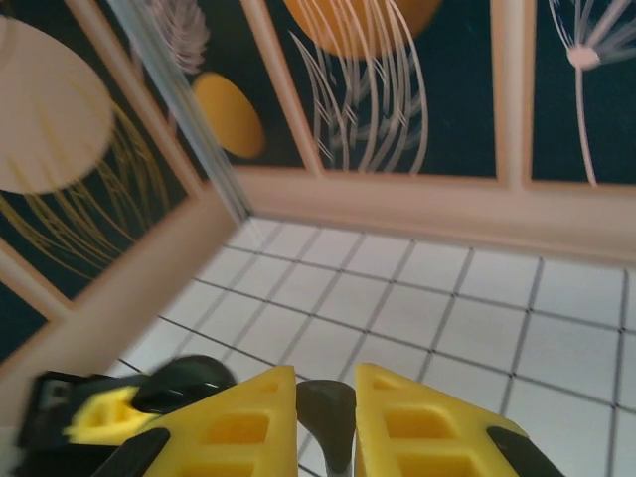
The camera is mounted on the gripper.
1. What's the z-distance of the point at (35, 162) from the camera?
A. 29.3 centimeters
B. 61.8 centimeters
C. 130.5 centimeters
B
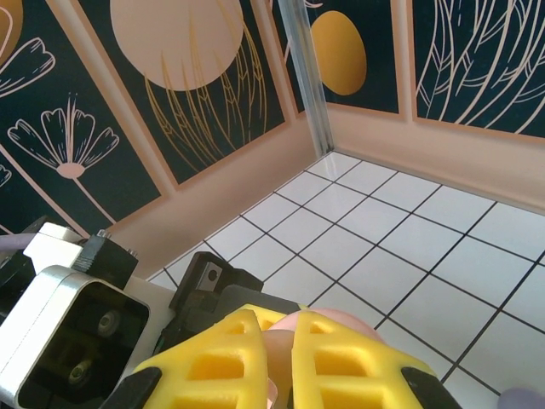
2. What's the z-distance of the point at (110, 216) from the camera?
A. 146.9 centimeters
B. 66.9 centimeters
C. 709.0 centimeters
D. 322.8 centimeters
B
